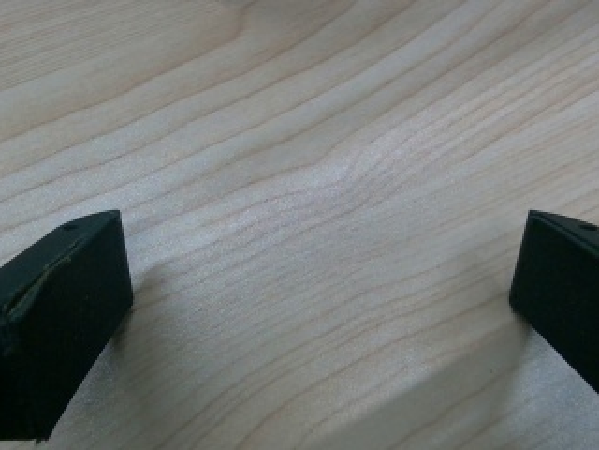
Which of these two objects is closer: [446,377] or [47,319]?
[47,319]

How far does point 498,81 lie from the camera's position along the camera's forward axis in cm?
17.0

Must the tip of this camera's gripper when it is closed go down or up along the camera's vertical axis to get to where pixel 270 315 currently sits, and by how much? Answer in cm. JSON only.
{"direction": "down", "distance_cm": 2.0}

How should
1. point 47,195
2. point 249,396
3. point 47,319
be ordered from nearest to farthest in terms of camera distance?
1. point 47,319
2. point 249,396
3. point 47,195

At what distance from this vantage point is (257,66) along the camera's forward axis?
168mm

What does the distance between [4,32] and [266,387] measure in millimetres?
183

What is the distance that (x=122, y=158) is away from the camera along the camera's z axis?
14.6 centimetres

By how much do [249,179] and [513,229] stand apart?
0.093 metres

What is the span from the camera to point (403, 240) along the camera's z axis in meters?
0.137

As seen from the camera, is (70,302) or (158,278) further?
(158,278)

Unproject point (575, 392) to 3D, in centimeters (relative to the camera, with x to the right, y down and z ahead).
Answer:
(8.0, 4.8, 11.9)

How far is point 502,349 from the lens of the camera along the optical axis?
123 millimetres

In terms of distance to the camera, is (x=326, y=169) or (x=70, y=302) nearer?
(x=70, y=302)

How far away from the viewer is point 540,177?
150 millimetres

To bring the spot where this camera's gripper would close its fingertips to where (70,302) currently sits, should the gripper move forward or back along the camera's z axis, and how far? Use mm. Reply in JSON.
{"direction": "back", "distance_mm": 42}

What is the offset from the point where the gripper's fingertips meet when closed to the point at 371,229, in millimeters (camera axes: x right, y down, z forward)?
(18, -6, 25)

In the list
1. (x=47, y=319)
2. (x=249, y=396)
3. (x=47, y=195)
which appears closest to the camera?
(x=47, y=319)

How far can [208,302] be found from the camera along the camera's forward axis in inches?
4.92

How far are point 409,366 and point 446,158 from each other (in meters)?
0.077

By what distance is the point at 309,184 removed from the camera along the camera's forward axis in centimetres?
14.5

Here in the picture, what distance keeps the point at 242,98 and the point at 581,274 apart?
12.6 centimetres

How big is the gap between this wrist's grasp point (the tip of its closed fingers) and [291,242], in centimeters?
2.3

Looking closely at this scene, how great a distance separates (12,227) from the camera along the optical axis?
5.23 inches

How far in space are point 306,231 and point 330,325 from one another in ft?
0.105

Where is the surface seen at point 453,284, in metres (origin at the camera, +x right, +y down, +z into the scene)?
(0.049, 0.019, 0.131)

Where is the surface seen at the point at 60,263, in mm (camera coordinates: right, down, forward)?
(-42, 7, 69)

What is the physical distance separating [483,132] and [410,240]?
57 mm
